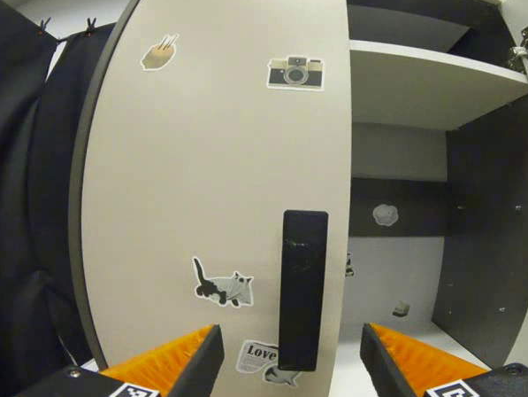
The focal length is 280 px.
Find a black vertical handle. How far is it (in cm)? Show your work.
Location: (306, 223)
Edge pixels: (280, 289), (323, 291)
Span in pixels = sqrt((323 - 280)^2 + (291 - 289)^2) = 43 px
Physical span: about 3.0 cm
Distance = focal length * physical span / span in pixels = 280 * 3.0 / 43 = 19.5 cm
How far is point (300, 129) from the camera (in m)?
0.225
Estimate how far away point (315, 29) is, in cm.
23.2
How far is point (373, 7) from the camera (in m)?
0.342
